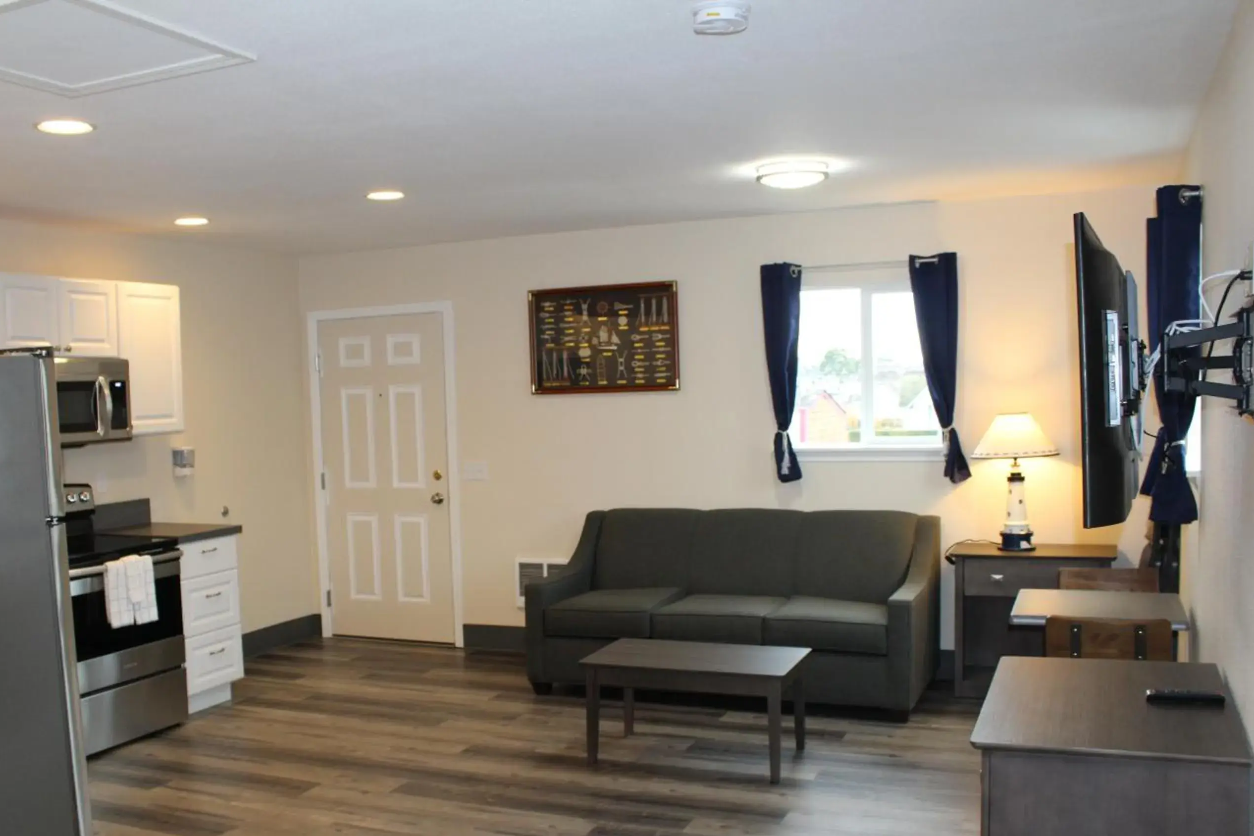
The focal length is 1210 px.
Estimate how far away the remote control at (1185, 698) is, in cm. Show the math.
Opposite edges: (1144, 697), (1226, 700)
True size across the view ~ 19.6 cm
Apparent size = sqrt((1226 - 1144)**2 + (700 - 697)**2) = 82 px
Distance = focal length * true size / apparent size = 1210 * 19.6 / 82 = 289.2 cm
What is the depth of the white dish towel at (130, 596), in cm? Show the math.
Opposite edges: (131, 555), (131, 625)
True size across the view ~ 31.1 cm
Apparent size = 625 - 555 = 70 px
Distance = focal length * true size / apparent size = 1210 * 31.1 / 70 = 537.6 cm
